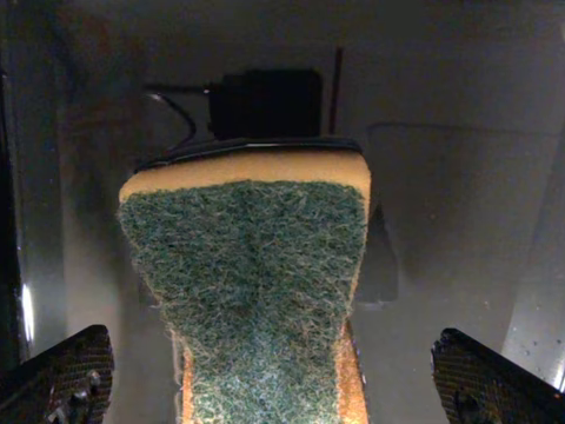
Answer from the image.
[INFO] lens-to-green-and-yellow scouring sponge located at x=246, y=271 distance: 7.6 centimetres
[INFO] distance camera to the spot at x=367, y=44: 9.4 centimetres
[INFO] the spot at x=31, y=148 z-depth: 9.5 centimetres
[INFO] deeper object, the spot at x=7, y=44 vs the spot at x=539, y=290: the spot at x=539, y=290
[INFO] sensor-to-spot at x=404, y=124 distance: 10.0 centimetres
